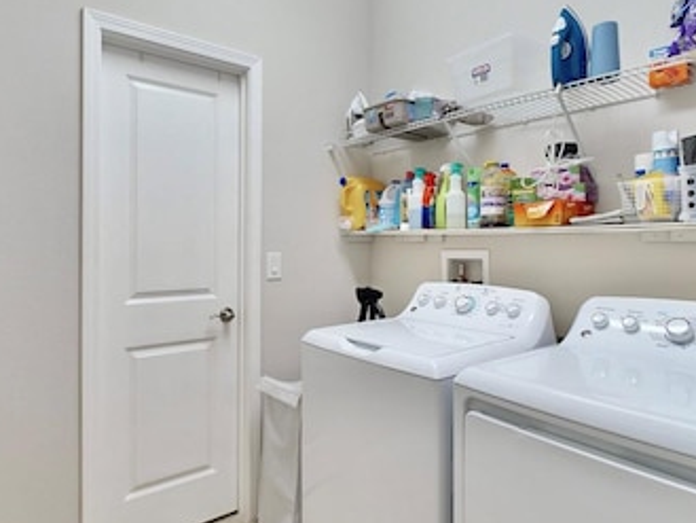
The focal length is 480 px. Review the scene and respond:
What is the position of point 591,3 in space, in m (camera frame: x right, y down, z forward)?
(0.83, -0.92, 1.86)

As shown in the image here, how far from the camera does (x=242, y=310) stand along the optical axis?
6.99 feet

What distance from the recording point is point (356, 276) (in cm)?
258

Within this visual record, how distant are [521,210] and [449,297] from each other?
0.42 meters

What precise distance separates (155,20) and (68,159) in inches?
26.3

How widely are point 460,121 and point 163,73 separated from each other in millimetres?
1242

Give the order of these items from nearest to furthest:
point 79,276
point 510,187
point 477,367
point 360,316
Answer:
point 477,367
point 79,276
point 510,187
point 360,316

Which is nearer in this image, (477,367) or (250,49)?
(477,367)

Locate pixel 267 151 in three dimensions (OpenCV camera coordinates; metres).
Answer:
(-0.39, -0.50, 2.15)

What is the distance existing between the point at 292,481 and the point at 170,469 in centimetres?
52

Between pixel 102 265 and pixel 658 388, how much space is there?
5.57ft

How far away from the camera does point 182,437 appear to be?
198cm

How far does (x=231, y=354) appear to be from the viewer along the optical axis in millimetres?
2129

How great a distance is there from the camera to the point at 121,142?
176 centimetres

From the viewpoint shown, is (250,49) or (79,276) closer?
(79,276)

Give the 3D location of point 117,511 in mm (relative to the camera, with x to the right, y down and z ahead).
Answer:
(-915, 975, 1787)

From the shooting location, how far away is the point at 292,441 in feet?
6.30

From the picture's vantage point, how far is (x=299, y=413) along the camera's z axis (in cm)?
190

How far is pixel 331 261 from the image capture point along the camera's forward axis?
96.6 inches

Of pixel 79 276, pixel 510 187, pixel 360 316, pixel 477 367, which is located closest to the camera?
pixel 477 367

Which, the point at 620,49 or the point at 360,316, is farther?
the point at 360,316

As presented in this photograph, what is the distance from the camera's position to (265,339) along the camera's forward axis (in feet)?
7.17

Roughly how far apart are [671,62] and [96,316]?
1.93m
